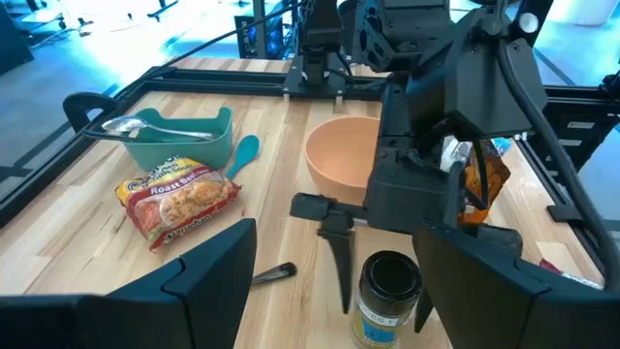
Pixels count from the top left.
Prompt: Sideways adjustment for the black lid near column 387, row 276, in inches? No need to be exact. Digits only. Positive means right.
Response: 2

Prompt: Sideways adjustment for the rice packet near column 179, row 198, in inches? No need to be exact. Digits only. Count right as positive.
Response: -7

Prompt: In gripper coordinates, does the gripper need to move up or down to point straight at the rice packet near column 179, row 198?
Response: down

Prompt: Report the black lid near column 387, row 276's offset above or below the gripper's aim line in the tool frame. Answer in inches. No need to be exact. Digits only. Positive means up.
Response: -4

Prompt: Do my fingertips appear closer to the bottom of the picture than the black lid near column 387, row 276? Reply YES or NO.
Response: NO.

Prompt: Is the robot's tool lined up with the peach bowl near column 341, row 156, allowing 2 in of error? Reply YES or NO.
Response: NO.

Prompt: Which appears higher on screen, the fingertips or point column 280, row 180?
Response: Point column 280, row 180.

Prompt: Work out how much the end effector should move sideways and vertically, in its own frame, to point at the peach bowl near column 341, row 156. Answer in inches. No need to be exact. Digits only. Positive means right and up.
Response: [1, -3]

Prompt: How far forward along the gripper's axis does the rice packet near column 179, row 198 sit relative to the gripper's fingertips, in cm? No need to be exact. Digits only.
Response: 24

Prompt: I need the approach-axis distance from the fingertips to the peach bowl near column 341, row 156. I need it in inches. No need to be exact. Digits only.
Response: 14

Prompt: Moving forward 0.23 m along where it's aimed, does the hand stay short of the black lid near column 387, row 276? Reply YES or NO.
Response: NO.

